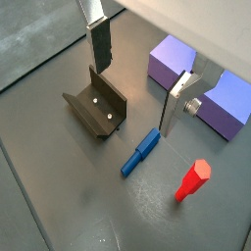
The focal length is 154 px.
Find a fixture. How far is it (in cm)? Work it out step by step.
Location: (98, 106)
Edge pixels: (83, 90), (118, 126)
Apparent span = sqrt((118 - 83)^2 + (126 - 90)^2) = 50 px
True span: about 12.0 cm
Distance from the camera = focal length * true span / apparent span = 154 * 12.0 / 50 = 37.0 cm
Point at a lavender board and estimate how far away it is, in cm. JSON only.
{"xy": [169, 59], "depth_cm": 36.6}
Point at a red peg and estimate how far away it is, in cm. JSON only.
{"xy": [192, 181], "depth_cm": 21.2}
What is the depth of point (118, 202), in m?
0.279
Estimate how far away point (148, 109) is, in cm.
37.1
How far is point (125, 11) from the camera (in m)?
0.568
